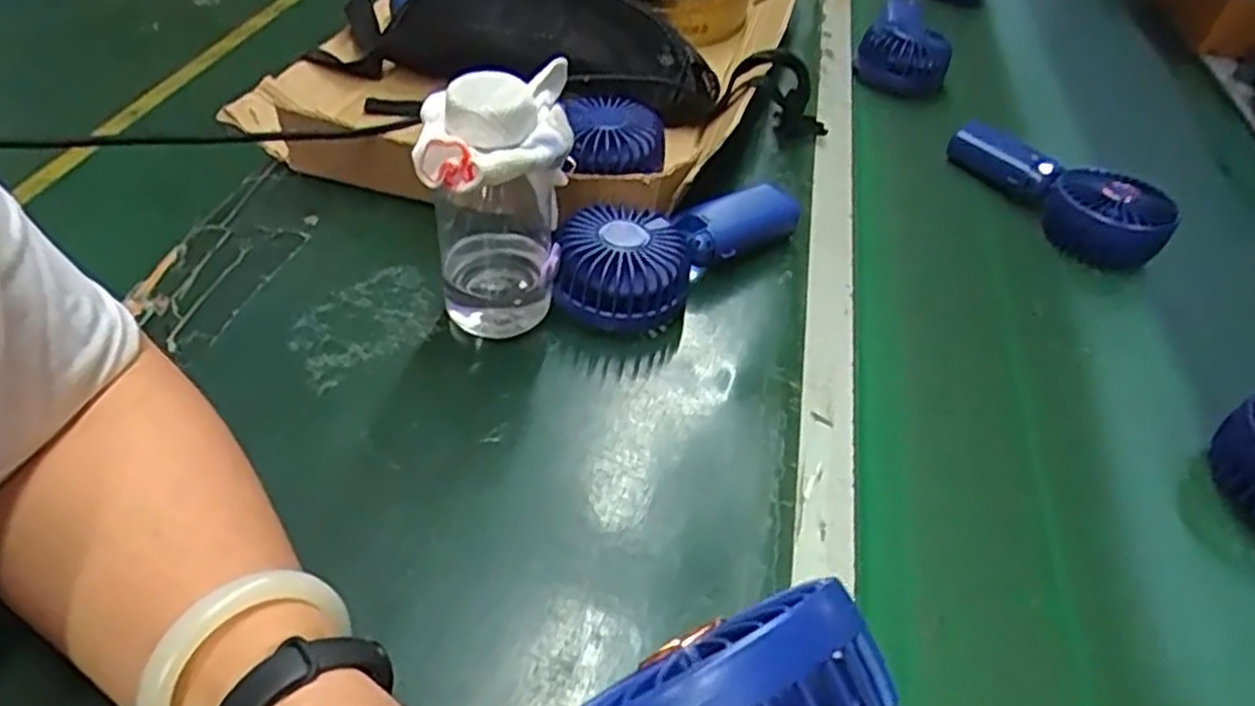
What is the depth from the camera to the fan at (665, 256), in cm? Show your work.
Edge pixels: (555, 240), (799, 211)
Physical size across the line of sight ~ 16.2 cm
Size in pixels = sqrt((799 - 555)**2 + (240 - 211)**2) = 246 px
Focal length ~ 800 px
Depth = focal length * physical size / size in pixels = 800 * 16.2 / 246 = 52.7 cm
